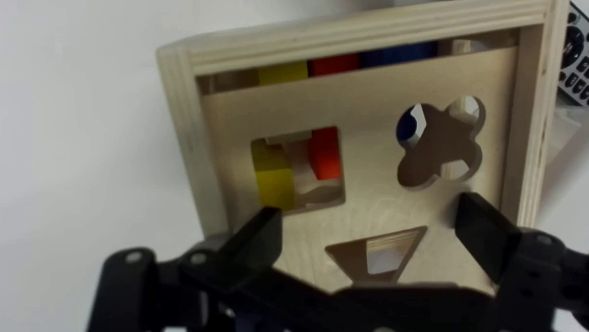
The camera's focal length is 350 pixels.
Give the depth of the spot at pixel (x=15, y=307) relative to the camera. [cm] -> 28.1 centimeters
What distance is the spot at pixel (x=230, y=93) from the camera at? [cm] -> 12.8 centimeters
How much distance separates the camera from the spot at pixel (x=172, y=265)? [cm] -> 10.2 centimeters
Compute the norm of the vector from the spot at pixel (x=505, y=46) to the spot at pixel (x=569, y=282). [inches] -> 3.5 inches
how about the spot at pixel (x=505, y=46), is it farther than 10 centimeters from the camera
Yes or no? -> Yes
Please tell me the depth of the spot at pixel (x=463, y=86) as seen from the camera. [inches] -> 5.4 inches
